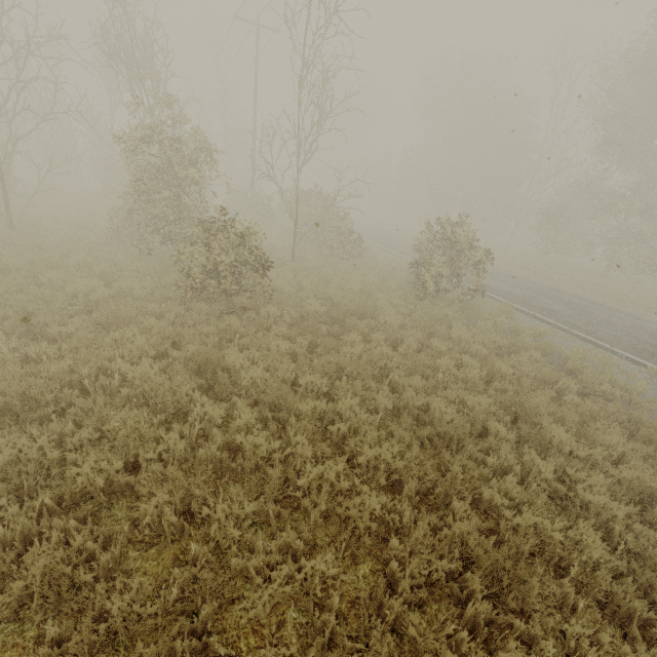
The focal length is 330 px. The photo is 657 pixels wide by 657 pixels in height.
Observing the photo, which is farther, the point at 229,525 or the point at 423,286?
the point at 423,286

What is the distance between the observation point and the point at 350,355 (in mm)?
7730

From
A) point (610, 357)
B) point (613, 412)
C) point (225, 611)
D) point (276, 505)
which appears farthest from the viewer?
point (610, 357)

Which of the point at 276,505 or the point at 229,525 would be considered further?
the point at 276,505

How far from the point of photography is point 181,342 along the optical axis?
7.16 meters

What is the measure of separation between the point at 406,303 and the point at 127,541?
10.1 meters

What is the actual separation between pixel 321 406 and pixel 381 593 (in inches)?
108

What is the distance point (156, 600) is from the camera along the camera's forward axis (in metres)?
3.05

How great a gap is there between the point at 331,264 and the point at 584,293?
16.1 m

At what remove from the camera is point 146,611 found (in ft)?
9.28

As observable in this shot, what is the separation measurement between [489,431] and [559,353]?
594 cm

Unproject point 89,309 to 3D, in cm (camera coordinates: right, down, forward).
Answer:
(-613, -49, 844)

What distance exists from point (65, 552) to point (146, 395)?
248 centimetres

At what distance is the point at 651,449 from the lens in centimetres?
617

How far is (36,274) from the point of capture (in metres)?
8.91

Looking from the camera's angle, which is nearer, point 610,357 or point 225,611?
point 225,611

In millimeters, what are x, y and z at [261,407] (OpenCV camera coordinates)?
(-1146, 1338, 5598)

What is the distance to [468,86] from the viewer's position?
110ft

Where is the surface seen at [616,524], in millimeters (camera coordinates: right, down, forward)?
(3910, 2656, 4461)

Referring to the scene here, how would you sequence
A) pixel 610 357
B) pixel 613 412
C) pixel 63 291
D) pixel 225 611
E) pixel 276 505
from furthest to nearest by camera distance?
pixel 610 357 → pixel 63 291 → pixel 613 412 → pixel 276 505 → pixel 225 611

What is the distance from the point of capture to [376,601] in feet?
10.9

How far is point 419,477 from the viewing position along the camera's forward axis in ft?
15.8
